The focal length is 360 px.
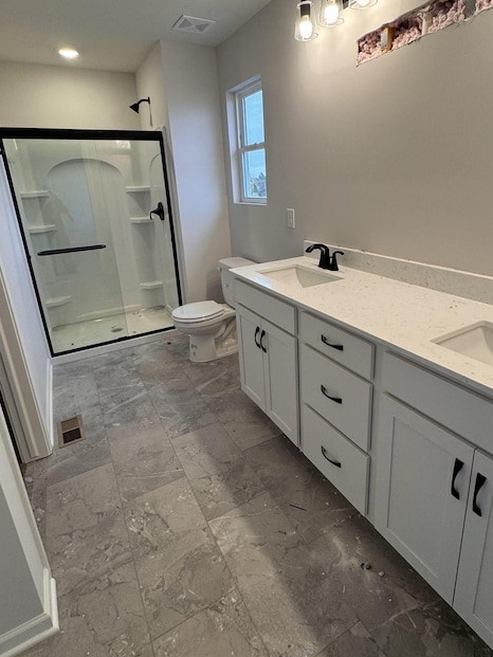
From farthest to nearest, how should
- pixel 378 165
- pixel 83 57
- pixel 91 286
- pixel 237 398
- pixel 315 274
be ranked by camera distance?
pixel 91 286
pixel 83 57
pixel 237 398
pixel 315 274
pixel 378 165

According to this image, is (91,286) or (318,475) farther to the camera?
(91,286)

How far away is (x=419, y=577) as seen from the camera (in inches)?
52.3

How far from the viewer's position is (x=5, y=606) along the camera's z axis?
1.22m

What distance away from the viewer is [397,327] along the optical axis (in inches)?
45.3

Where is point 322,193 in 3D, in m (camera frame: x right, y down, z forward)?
(0.45, -0.80, 1.99)

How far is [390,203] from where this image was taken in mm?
1595

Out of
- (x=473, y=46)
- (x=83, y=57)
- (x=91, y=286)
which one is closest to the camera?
(x=473, y=46)

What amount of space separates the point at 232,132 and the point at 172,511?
8.82 feet

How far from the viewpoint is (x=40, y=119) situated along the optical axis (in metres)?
3.14

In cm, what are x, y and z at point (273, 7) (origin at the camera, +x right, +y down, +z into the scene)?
(17, -198, 197)

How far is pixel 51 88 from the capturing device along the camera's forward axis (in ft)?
10.1

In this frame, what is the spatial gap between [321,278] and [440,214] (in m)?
0.69

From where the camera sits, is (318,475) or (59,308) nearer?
(318,475)

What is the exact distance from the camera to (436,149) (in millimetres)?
1325

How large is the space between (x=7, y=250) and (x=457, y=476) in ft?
7.81

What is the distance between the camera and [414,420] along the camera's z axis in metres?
1.06

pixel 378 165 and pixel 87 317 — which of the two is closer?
pixel 378 165

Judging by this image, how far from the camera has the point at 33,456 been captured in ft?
6.70

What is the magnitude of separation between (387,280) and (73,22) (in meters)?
2.60

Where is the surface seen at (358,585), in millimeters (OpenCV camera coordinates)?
(393, 871, 1317)

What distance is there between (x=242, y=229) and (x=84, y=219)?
1560 millimetres

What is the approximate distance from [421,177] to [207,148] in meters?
2.04
